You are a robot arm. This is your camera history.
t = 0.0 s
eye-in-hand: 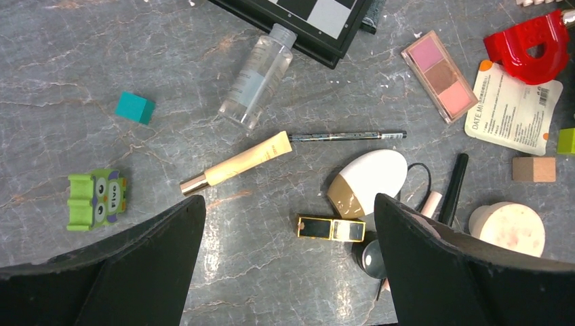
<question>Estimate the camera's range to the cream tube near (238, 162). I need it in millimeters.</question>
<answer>312mm</answer>
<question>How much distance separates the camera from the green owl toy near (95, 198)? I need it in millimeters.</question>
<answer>253mm</answer>
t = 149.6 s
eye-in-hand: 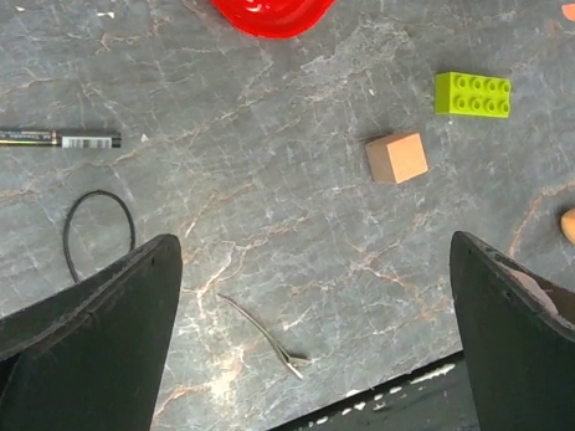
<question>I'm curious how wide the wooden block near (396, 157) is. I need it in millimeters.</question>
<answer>41mm</answer>
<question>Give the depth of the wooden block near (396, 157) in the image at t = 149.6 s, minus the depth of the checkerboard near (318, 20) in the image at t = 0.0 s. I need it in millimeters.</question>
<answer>78mm</answer>
